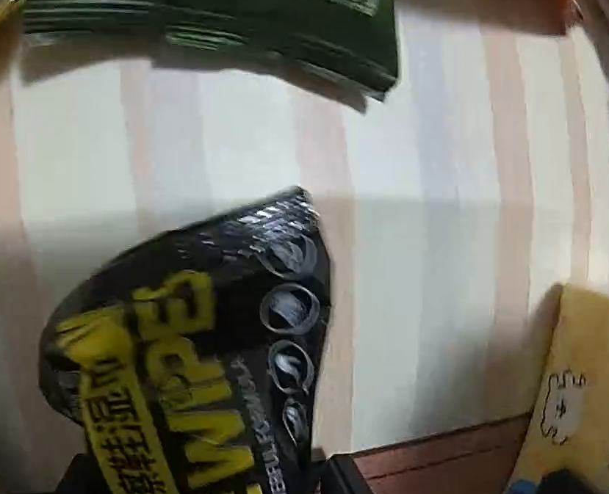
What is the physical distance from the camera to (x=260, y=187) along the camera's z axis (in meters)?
0.109

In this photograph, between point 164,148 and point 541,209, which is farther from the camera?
point 541,209

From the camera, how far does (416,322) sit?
12.7cm

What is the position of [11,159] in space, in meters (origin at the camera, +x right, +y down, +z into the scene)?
(-0.067, -0.024, 0.090)

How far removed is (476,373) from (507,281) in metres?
0.031

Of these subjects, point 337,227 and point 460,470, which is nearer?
point 337,227

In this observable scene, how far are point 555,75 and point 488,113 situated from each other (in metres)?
0.040

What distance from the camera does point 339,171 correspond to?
0.376ft

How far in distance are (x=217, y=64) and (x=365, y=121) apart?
0.039m

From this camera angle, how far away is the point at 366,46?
10.1 centimetres

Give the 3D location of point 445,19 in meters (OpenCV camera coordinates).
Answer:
(0.045, -0.069, 0.119)

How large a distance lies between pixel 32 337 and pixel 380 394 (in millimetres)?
98

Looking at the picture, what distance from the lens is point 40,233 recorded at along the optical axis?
3.72 inches

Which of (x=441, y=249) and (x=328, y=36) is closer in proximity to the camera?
(x=328, y=36)

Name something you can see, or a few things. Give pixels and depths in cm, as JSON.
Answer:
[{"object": "striped tablecloth", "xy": [76, 154], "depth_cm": 9.5}]

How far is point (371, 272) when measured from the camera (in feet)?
0.396

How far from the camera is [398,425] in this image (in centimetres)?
13.1

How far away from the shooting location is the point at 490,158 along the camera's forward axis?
0.128 m
